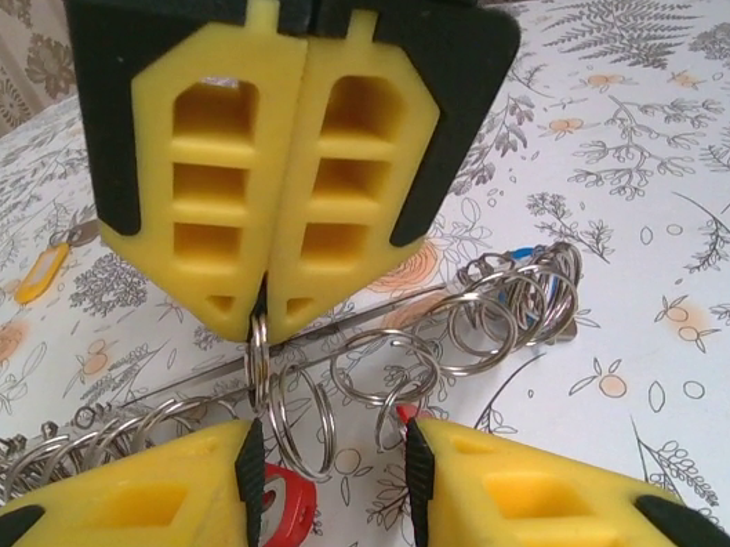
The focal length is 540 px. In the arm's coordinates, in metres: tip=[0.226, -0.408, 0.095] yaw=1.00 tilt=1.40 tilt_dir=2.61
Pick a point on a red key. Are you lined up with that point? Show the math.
Red key: at (284, 522)
Going straight down, the gripper lands at: (337, 443)
Offset right in the picture ~ -0.033 m
Offset up in the picture ~ 0.026 m (measured parallel to the ground, though from here the point appears below the landing spot)
Picture right, in the arm's axes = (cos(yaw), sin(yaw)) = (cos(1.00), sin(1.00)) = (0.540, 0.841)
Picture up, in the arm's axes = (-sin(yaw), cos(yaw)) = (-0.841, 0.540)
Move = offset right * picture right + offset up * picture up = -0.033 * (0.540, 0.841) + 0.026 * (-0.841, 0.540) = (-0.040, -0.014) m
Target = tip + move = (0.226, -0.408) + (-0.040, -0.014) = (0.186, -0.422) m
Distance to move = sqrt((-0.040)**2 + (-0.014)**2) = 0.042 m
Lined up (within 0.02 m)? 0.042 >= 0.02, so no
